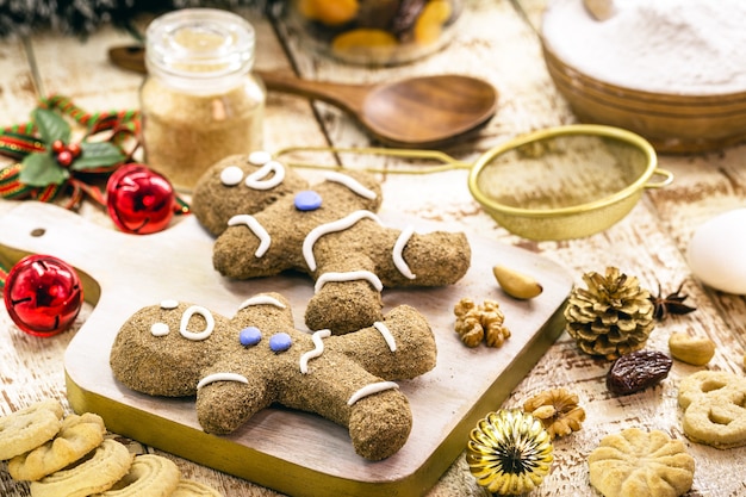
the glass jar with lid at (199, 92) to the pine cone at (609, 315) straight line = 20.6 centimeters
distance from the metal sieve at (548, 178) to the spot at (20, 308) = 24.5 centimeters
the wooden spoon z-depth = 77.0 centimeters
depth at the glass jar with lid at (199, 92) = 70.2 centimeters
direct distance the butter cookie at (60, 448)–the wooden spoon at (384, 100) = 27.8 centimeters
